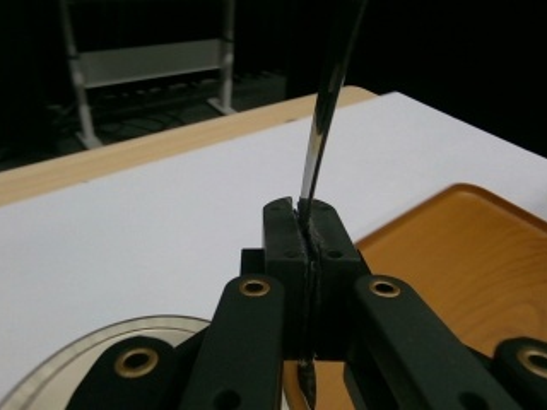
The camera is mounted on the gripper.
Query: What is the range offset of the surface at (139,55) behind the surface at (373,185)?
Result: approx. 1201 millimeters
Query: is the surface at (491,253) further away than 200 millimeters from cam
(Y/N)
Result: Y
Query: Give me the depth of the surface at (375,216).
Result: approx. 427 millimeters
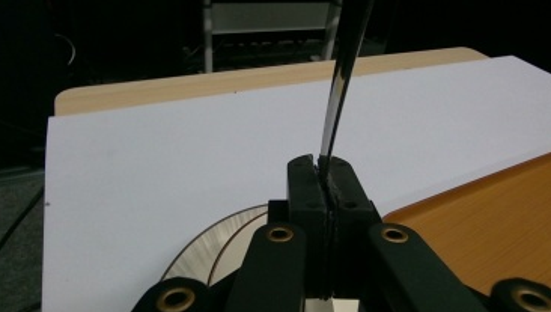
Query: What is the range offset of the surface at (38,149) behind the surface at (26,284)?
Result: approx. 299 millimeters
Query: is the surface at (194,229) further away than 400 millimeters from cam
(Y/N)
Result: N
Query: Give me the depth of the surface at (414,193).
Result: approx. 318 millimeters
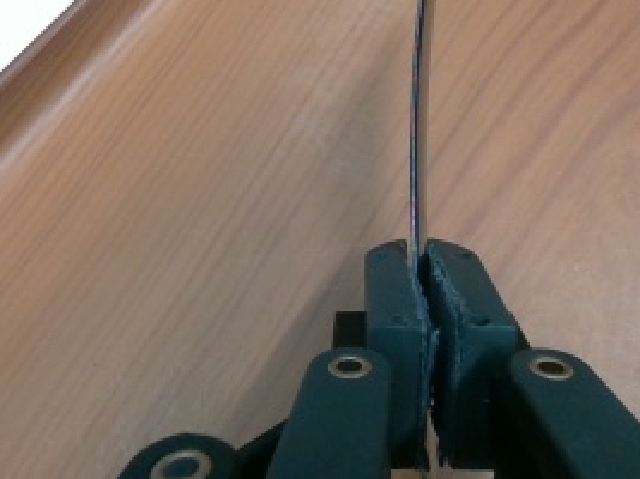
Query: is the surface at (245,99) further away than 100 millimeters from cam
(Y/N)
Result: Y
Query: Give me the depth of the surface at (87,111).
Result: approx. 146 millimeters
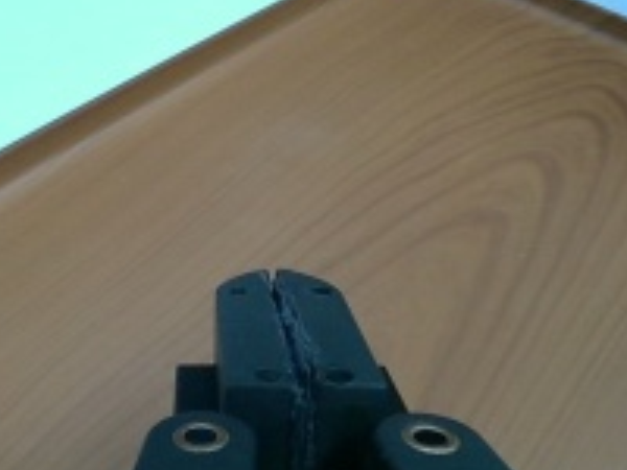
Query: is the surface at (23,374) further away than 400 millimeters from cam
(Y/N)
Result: N
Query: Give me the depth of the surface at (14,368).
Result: approx. 193 millimeters
